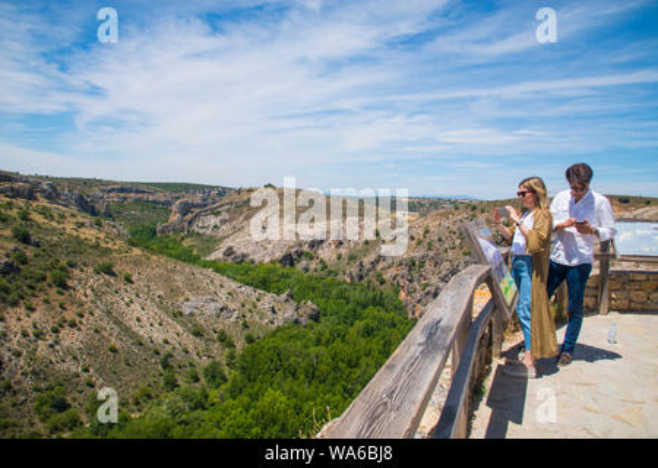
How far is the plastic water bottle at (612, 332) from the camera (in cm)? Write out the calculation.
Opposite edges: (612, 323), (612, 344)
Real size: about 31.1 cm
Apparent size = 344 - 323 = 21 px
Focal length: about 390 px
Distance from the camera = focal length * real size / apparent size = 390 * 31.1 / 21 = 577.6 cm
